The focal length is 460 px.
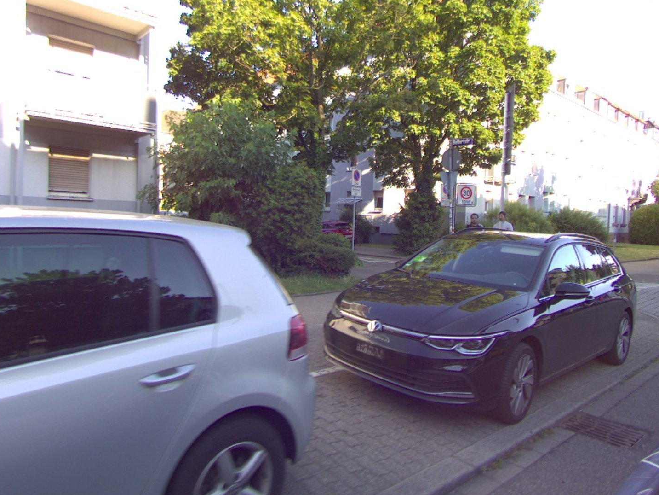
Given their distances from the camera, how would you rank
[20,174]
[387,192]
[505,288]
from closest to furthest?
[505,288] < [20,174] < [387,192]

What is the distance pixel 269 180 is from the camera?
34.0ft

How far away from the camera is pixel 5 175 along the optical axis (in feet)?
35.2

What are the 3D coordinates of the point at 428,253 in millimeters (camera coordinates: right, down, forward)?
(1107, 65, 5257)

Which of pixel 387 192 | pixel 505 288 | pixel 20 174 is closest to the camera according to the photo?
pixel 505 288

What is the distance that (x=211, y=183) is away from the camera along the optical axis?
9799mm

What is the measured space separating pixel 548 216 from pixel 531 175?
4036 millimetres

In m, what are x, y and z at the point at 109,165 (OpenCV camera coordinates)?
(-6.25, -2.24, 12.44)

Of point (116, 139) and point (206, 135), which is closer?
point (206, 135)

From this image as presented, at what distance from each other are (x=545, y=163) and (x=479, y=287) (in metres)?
31.2

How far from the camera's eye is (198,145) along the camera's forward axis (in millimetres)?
9649

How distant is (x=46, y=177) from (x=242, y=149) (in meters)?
5.75

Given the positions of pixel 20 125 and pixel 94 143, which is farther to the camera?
pixel 94 143

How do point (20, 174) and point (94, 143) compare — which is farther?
point (94, 143)

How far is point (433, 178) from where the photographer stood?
20.5 meters

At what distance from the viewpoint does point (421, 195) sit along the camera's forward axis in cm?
2061

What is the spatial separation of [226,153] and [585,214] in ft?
96.8

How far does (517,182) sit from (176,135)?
23.8 m

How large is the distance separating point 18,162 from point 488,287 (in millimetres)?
11528

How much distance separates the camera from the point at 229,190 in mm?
10188

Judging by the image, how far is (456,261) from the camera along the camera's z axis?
5813 mm

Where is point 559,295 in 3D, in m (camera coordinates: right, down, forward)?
(2.00, 0.40, 4.20)

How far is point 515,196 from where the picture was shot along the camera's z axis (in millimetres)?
29714
